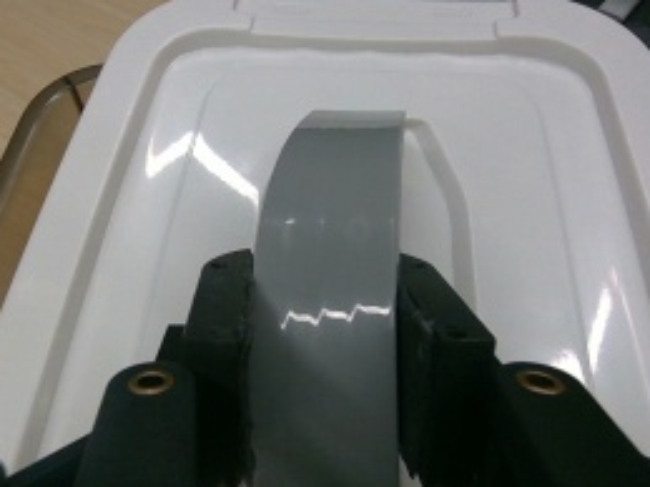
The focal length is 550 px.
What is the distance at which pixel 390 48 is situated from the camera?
184 mm

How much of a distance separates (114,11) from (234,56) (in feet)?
1.139

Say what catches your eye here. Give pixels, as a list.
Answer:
- grey handle (337,284)

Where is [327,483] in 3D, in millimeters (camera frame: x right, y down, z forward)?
(0, 36, 82)

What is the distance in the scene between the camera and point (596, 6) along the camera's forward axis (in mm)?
1552

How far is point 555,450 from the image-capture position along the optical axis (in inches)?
2.36

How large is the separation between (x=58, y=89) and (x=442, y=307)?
0.214 m

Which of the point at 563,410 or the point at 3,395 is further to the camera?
the point at 3,395

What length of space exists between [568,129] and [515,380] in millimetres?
122

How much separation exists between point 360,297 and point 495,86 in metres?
0.118

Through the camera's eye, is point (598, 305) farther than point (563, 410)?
Yes

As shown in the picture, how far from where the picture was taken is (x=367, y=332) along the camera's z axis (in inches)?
3.43

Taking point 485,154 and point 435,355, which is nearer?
point 435,355

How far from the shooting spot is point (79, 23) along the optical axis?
1.479 feet

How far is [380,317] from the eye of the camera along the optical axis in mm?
88

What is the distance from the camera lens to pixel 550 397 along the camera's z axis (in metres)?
0.070

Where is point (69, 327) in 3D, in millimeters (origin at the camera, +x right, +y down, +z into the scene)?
(-69, 23, 139)

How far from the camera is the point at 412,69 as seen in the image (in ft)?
0.596
